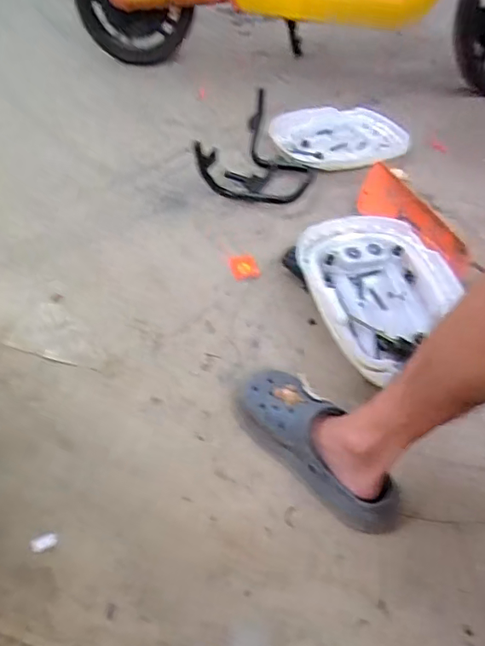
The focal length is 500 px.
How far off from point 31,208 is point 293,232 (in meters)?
0.567

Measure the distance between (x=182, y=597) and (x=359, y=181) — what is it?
1.007 meters

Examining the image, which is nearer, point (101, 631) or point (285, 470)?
point (101, 631)

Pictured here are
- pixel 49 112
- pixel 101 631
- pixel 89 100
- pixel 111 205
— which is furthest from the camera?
pixel 89 100

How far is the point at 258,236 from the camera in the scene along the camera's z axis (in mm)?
1029

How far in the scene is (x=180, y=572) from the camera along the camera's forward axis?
606 mm

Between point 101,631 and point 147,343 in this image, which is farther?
point 147,343

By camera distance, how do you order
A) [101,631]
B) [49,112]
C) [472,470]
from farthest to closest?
[49,112] > [472,470] > [101,631]

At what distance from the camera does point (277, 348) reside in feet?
2.785

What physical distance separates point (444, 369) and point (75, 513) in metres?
0.489

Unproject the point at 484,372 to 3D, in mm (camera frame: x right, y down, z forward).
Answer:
(246, 51, 502)

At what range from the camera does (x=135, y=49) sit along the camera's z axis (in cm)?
160.0

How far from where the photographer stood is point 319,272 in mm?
874

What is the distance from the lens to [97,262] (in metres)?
0.981

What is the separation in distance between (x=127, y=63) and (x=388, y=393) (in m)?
1.480

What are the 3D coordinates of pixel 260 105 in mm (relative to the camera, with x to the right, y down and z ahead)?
(45, -543, 1222)

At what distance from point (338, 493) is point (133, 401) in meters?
0.329

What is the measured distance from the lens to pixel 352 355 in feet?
2.576

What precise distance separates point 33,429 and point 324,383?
1.455 ft

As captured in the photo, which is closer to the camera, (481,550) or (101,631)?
(101,631)

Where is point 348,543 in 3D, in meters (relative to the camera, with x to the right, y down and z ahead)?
(0.134, 0.278, 0.630)

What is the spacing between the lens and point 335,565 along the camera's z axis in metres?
0.614

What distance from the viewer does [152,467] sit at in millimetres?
691
